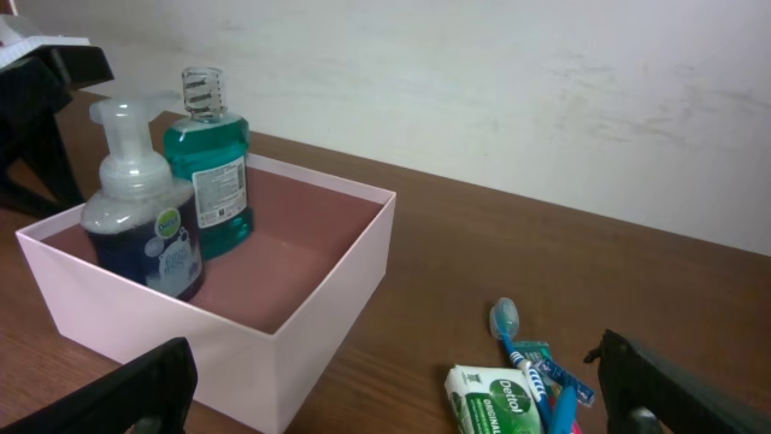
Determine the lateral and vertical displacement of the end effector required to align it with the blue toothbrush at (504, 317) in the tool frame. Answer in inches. right by 4.0 in, down by 5.6 in
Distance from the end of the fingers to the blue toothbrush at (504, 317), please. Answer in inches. 10.3 in
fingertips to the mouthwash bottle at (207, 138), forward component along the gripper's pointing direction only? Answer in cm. 24.9 cm
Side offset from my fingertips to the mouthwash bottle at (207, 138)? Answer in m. left by 0.147 m
